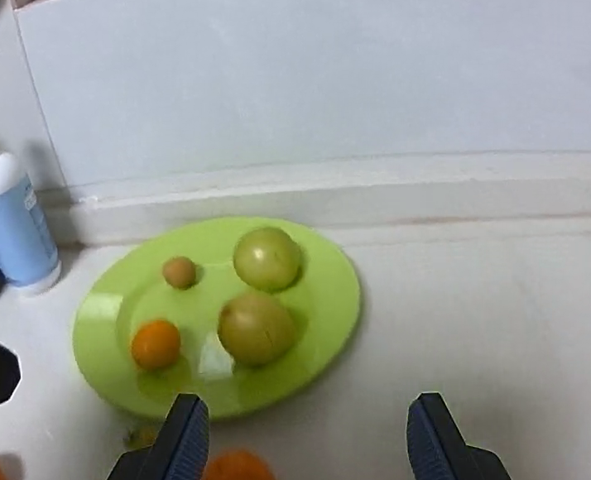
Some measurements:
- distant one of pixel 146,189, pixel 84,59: Pixel 146,189
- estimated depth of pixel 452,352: 334 mm
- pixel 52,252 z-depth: 440 mm
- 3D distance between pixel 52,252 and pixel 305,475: 314 mm
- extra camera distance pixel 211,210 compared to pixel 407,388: 156 mm
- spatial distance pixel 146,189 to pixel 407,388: 307 mm
